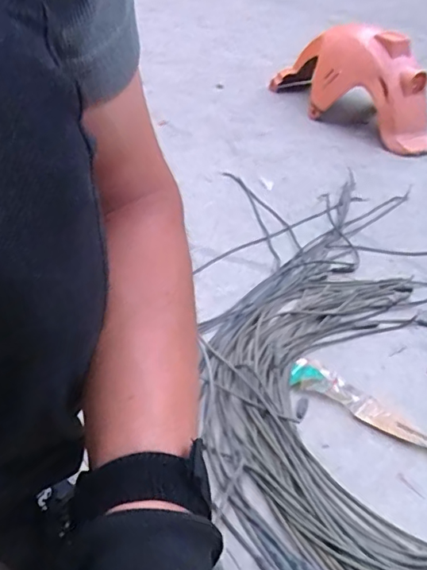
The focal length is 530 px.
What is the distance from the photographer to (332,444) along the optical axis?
0.583m

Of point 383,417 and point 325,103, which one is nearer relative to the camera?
point 383,417

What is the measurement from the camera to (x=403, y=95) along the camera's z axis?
3.764ft

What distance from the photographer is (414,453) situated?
1.920 ft

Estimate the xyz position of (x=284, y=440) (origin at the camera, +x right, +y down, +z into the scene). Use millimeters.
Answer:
(77, 168, 572)

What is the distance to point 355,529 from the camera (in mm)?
508

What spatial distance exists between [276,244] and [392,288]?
19.4 centimetres

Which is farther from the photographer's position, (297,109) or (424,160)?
(297,109)

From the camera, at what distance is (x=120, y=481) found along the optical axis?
0.218 meters

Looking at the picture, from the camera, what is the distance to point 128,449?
226mm

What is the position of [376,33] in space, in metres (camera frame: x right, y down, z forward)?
(0.360, -0.553, 1.219)

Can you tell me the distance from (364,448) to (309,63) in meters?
1.055

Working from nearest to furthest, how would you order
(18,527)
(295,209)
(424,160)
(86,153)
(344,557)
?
1. (86,153)
2. (18,527)
3. (344,557)
4. (295,209)
5. (424,160)

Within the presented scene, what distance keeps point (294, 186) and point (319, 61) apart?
1.523ft

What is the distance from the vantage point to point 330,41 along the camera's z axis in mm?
1309

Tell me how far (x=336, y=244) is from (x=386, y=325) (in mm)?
191

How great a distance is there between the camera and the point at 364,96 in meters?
1.207

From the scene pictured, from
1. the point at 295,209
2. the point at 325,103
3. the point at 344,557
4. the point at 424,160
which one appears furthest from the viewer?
the point at 325,103

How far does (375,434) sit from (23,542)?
38.9 cm

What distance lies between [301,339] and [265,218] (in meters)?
0.297

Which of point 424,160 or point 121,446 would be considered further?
point 424,160

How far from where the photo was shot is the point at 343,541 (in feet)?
1.620

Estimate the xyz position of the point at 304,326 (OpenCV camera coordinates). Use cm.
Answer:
(12.3, 5.6, 72.2)
